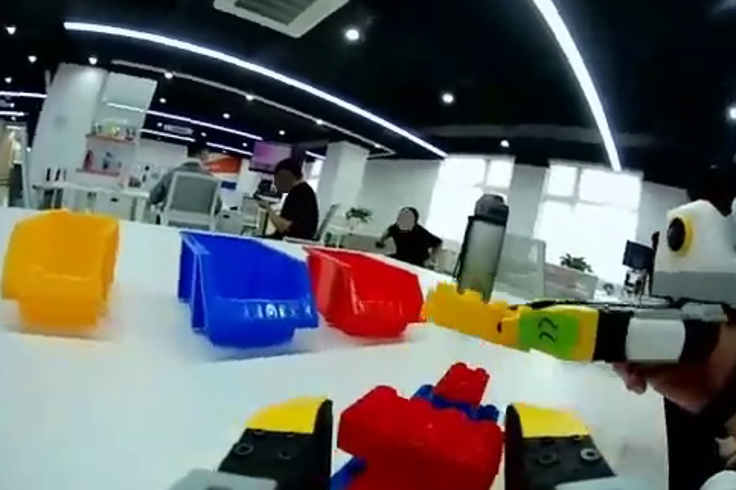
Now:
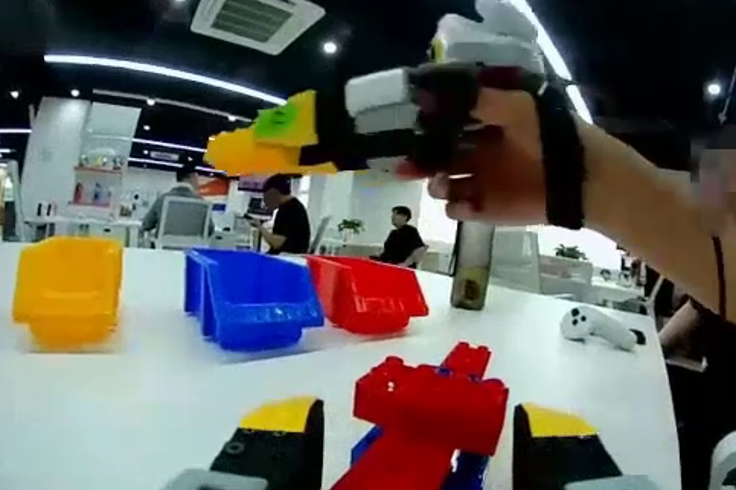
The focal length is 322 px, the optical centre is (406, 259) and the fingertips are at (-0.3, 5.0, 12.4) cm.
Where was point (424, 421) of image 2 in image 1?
[414, 459]
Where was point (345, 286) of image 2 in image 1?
[343, 286]
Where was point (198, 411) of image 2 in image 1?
[181, 412]
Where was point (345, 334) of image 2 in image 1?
[340, 335]
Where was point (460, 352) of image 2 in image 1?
[457, 373]
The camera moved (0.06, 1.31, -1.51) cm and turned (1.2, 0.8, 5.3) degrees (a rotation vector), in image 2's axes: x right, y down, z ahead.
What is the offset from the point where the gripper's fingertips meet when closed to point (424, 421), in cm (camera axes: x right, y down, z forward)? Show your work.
In image 1: (414, 459)
Lens distortion: too large to triangulate
Depth ≈ 11.4 cm
Right of the camera ≈ 0.7 cm
Down from the camera ≈ 6.3 cm
Offset = (right, down, depth) - fingertips = (0.7, 6.3, 11.4) - (-0.3, 5.0, 12.4) = (1.0, 1.3, -1.0) cm
Would the fingertips close on that exact spot? maybe
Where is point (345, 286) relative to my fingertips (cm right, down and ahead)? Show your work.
In image 1: (343, 286)
Lens distortion: small
Corrected for the turn = (343, 286) rotated by (-1.2, -0.8, -5.3) degrees = (341, 299)
Disparity in y = 299 - 286 = 13 px
Pixels from centre = 299 - 259 = 40 px
Depth = (focal length × move down - pixels from centre × move ahead) / disparity = (322 × 1.31 - 40 × (-1.51)) / 13 = (421.82 - (-60.4)) / 13 = 482.22 / 13 = 37.1 cm
Right of the camera ≈ -7.2 cm
Down from the camera ≈ 3.2 cm
Offset = (right, down, depth) - fingertips = (-7.2, 3.2, 37.1) - (-0.3, 5.0, 12.4) = (-6.9, -1.8, 24.7) cm
Would the fingertips close on that exact spot? no
